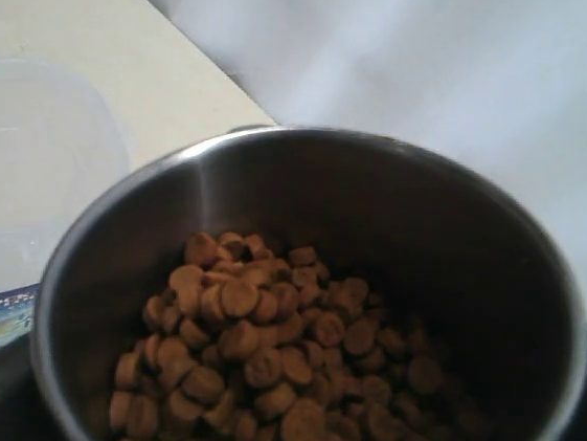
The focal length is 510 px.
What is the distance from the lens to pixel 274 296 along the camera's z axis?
0.100 metres

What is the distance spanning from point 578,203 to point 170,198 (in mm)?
396

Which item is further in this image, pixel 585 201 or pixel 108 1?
pixel 108 1

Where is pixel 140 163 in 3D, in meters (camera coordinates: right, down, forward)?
(-0.124, -0.046, 0.418)

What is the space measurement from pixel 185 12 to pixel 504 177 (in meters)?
0.351

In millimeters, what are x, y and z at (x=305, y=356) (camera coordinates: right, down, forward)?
(2, 22, 84)

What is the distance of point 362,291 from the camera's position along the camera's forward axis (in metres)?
0.105

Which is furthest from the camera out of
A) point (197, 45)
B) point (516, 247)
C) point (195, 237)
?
point (197, 45)

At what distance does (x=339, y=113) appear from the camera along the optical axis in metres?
0.494

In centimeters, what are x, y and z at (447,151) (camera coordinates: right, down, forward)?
(13.5, -6.1, 45.3)

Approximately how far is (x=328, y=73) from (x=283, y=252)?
37.4 cm

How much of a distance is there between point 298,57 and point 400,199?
0.395 meters

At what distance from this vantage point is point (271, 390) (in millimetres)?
70

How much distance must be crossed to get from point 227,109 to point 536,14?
0.279m

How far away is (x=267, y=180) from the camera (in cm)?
12.3

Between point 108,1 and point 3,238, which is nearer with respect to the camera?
point 3,238

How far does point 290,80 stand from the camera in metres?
0.504

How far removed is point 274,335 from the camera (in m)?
0.087

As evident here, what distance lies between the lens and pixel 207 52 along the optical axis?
21.24 inches

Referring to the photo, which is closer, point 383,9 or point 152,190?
point 152,190

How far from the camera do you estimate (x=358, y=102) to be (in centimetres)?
47.5

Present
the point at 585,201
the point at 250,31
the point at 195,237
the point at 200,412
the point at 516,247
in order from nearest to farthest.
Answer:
the point at 200,412, the point at 516,247, the point at 195,237, the point at 585,201, the point at 250,31

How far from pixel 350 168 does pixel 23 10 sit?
0.440m
